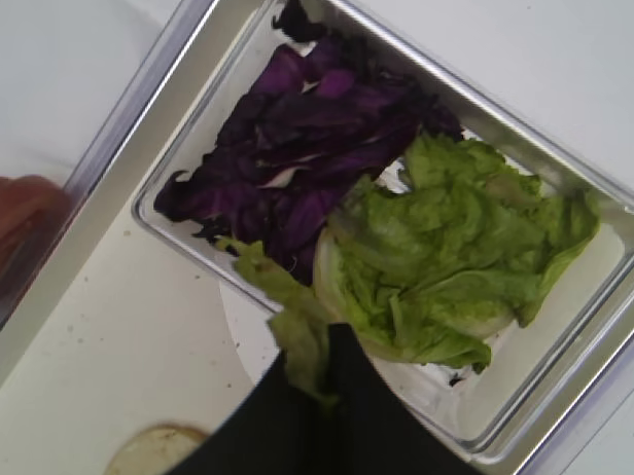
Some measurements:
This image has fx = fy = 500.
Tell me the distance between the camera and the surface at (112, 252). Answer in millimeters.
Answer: 280
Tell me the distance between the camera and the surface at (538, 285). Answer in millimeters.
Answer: 241
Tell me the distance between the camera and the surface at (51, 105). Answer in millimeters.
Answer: 274
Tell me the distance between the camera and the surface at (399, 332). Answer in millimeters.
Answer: 237
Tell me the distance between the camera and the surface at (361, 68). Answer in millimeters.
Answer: 236
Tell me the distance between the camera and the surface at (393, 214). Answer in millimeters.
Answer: 243
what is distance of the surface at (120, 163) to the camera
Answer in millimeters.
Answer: 262
